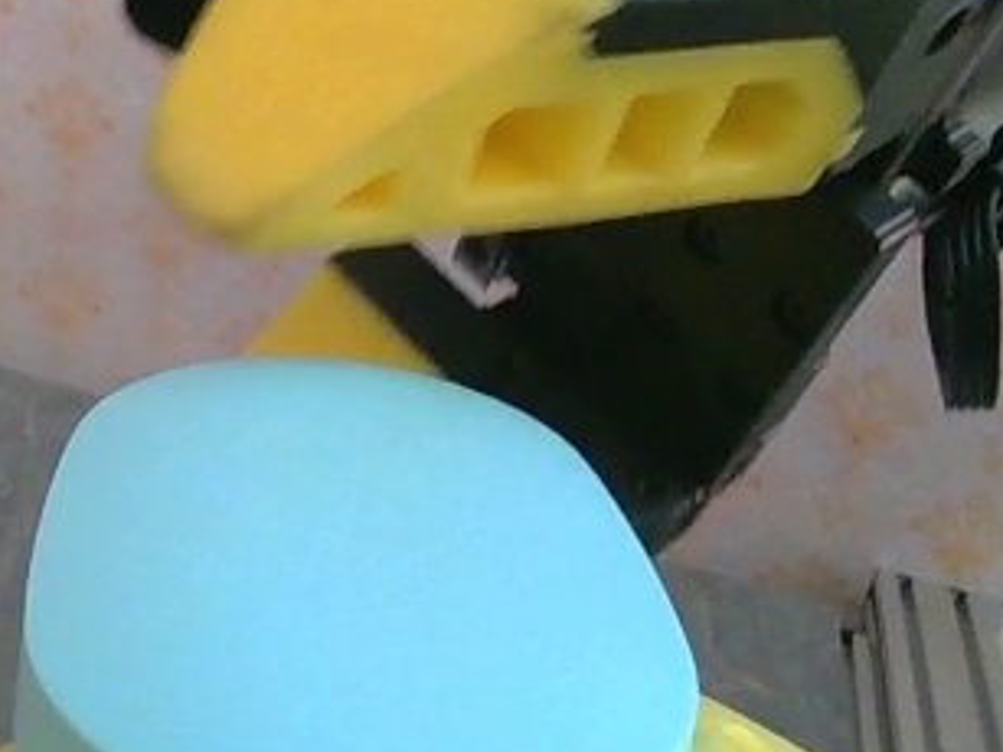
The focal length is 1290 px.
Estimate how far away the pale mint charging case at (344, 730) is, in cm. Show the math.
Real size: about 3.5 cm
Edges: (17, 730), (690, 730)
Size in the image = 690 - 17 = 673 px
Depth = focal length * real size / size in the image = 1290 * 3.5 / 673 = 6.7 cm
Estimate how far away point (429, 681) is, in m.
0.07
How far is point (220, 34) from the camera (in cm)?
11.1
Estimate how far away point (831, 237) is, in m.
0.15
